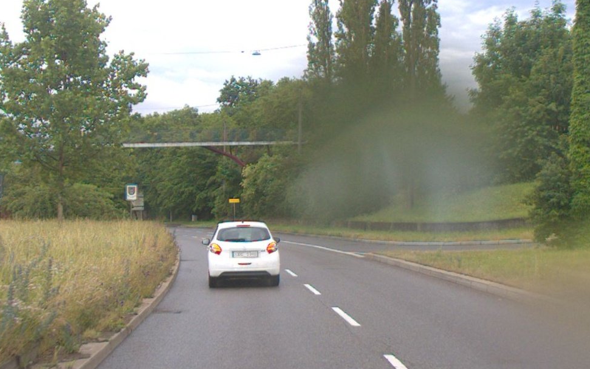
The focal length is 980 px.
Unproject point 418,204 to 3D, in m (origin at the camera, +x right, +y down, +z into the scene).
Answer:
(7.23, 1.12, 57.57)

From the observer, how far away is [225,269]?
21837 mm

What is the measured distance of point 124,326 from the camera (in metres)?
13.2

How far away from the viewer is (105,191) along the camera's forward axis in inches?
2622

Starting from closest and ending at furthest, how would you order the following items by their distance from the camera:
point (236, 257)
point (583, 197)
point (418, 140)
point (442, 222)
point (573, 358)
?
point (573, 358) < point (236, 257) < point (583, 197) < point (442, 222) < point (418, 140)

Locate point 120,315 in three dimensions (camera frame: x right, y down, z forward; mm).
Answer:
(-2509, 1797, 14020)

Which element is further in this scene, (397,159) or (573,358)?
(397,159)

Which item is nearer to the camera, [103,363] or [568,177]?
[103,363]

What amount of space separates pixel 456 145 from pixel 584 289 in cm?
3837

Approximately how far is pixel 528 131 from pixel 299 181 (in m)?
28.3

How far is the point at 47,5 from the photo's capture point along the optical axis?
1532 inches

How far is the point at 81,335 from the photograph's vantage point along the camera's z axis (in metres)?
10.8

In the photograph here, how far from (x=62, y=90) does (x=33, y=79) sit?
3324mm

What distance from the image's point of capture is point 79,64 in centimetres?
3842

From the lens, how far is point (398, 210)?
59503mm

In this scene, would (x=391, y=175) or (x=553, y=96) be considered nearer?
(x=553, y=96)

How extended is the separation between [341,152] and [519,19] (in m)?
16.4

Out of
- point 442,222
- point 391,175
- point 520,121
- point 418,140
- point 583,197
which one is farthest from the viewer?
point 418,140

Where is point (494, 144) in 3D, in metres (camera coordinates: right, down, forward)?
(10.56, -2.01, 52.06)

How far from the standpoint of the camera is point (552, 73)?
51353mm

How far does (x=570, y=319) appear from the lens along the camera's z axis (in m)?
14.3

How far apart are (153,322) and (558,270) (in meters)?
8.86

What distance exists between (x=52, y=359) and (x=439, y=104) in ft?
233
